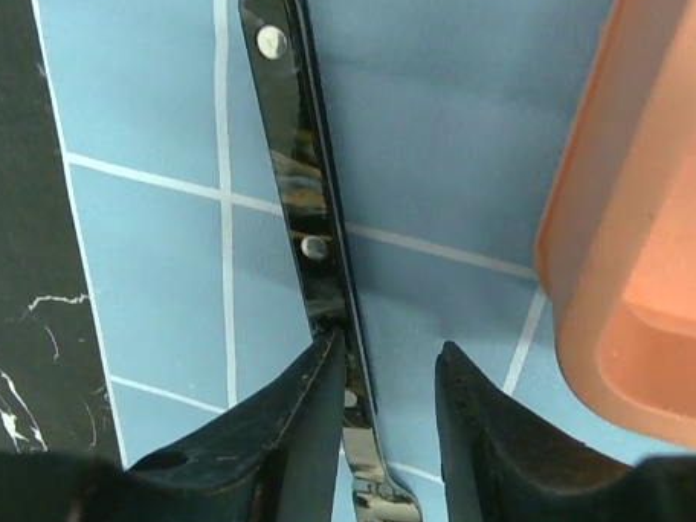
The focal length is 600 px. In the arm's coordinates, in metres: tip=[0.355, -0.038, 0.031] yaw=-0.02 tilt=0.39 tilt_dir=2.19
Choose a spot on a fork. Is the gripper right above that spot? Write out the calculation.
Fork: at (275, 17)
Going straight down, the gripper lands at: (398, 322)
Error right in the image ≈ -0.023 m
Error up in the image ≈ 0.076 m
Image right, in the arm's axes = (cos(yaw), sin(yaw)) = (cos(-0.02), sin(-0.02)) = (1.000, -0.020)
Image up, in the arm's axes = (-sin(yaw), cos(yaw)) = (0.020, 1.000)
Move = error right × image right + error up × image up = -0.023 × (1.000, -0.020) + 0.076 × (0.020, 1.000) = (-0.021, 0.076) m
Target = tip + move = (0.355, -0.038) + (-0.021, 0.076) = (0.334, 0.038) m
Length of the move = √((-0.021)² + 0.076²) = 0.079 m
Lined up (within 0.02 m)? 0.079 ≥ 0.02, so no
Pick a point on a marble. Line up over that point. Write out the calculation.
Marble: at (11, 368)
Going straight down, the gripper lands at: (398, 322)
Error right in the image ≈ -0.147 m
Error up in the image ≈ -0.051 m
Image right, in the arm's axes = (cos(yaw), sin(yaw)) = (cos(-0.02), sin(-0.02)) = (1.000, -0.020)
Image up, in the arm's axes = (-sin(yaw), cos(yaw)) = (0.020, 1.000)
Move = error right × image right + error up × image up = -0.147 × (1.000, -0.020) + (-0.051) × (0.020, 1.000) = (-0.148, -0.048) m
Target = tip + move = (0.355, -0.038) + (-0.148, -0.048) = (0.207, -0.086) m
Length of the move = √((-0.148)² + (-0.048)²) = 0.156 m
Lined up to begin with (within 0.02 m)? 0.156 ≥ 0.02, so no
